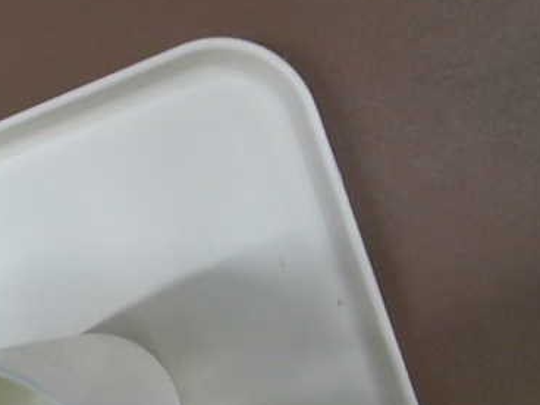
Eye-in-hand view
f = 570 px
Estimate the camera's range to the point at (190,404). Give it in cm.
19.0
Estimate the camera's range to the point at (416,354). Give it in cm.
18.8
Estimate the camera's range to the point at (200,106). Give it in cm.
19.3
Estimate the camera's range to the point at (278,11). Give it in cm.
19.5
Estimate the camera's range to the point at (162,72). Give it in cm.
18.9
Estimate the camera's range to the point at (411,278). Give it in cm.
18.9
